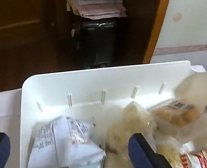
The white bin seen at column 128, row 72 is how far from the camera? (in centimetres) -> Relative to the camera, the white bin seen at column 128, row 72 sits at a depth of 29.0 centimetres.
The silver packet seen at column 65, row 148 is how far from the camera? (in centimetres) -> Relative to the camera, the silver packet seen at column 65, row 148 sits at a depth of 19.6 centimetres.
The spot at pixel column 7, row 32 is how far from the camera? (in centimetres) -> Relative to the camera, the spot at pixel column 7, row 32 sits at a depth of 123.1 centimetres.
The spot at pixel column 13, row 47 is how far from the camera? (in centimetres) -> Relative to the camera, the spot at pixel column 13, row 47 sits at a depth of 133.1 centimetres.
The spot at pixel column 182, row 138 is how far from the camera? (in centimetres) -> Relative to the camera, the spot at pixel column 182, row 138 sits at a depth of 26.4 centimetres.
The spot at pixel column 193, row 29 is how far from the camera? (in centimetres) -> Relative to the camera, the spot at pixel column 193, row 29 sits at a depth of 89.0 centimetres.
